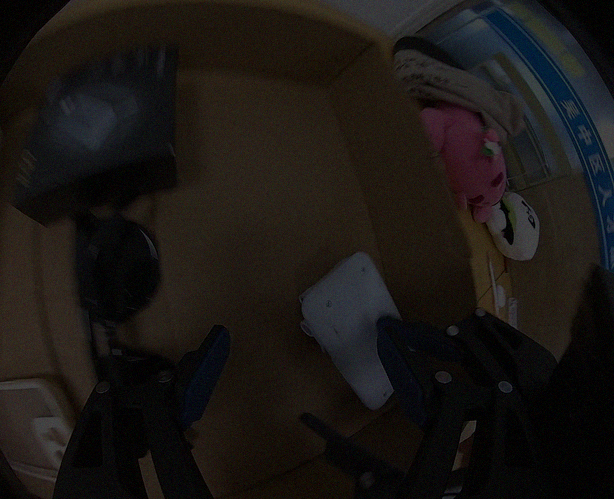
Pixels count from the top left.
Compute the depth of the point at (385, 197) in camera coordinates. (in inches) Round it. 7 in
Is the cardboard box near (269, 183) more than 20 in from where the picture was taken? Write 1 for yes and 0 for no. 0
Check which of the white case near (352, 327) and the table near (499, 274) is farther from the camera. the table
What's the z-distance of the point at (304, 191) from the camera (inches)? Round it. 7 in
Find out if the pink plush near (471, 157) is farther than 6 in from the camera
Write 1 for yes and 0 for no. 1
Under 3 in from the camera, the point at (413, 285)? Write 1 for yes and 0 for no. 0
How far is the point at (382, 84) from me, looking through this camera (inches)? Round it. 6 in
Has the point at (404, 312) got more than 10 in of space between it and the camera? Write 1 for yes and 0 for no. 0
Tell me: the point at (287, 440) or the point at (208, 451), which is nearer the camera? the point at (208, 451)
